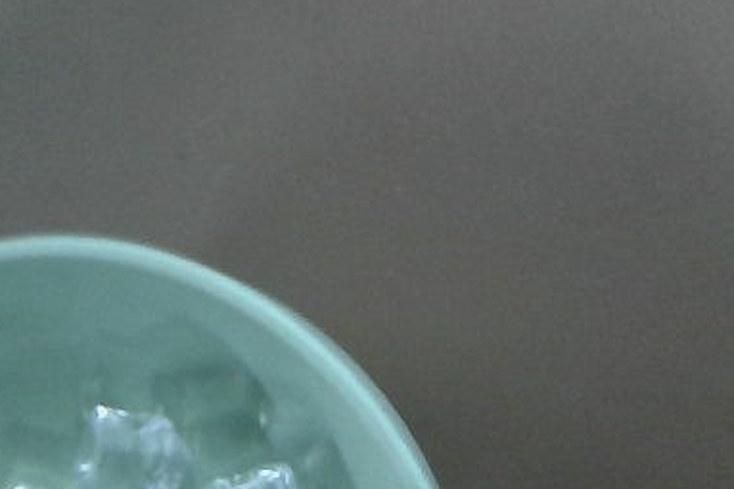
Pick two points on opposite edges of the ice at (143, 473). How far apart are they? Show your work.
True size ≈ 2.4 cm
Edges: (80, 462), (183, 480)
Size in the image = sqrt((183 - 80)^2 + (480 - 462)^2) = 105 px
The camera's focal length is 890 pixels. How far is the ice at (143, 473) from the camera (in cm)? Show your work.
Depth = focal length * true size / size in the image = 890 * 2.4 / 105 = 20.3 cm
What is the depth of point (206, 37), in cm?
22.0
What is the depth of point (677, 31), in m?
0.193
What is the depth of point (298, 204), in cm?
20.9
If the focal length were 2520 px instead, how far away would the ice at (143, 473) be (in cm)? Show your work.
Depth = focal length * true size / size in the image = 2520 * 2.4 / 105 = 57.6 cm
